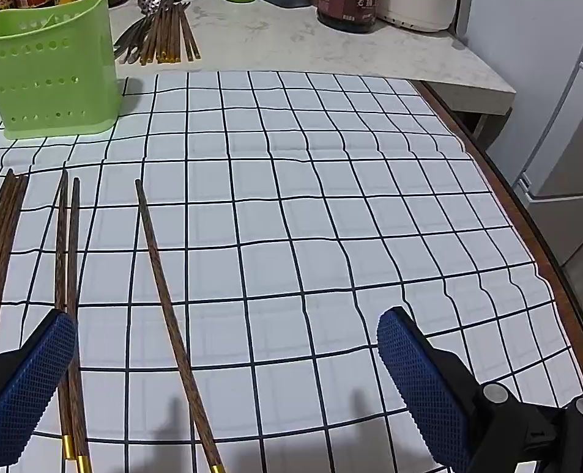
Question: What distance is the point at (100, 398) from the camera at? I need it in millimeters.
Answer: 198 mm.

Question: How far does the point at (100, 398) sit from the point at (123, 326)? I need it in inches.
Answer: 2.1 in.

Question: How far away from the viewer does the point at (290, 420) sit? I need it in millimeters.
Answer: 213 mm.

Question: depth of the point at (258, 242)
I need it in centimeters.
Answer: 29.2 cm.

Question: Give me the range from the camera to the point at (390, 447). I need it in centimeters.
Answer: 20.8 cm.

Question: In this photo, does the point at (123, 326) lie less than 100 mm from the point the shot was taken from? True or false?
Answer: False.

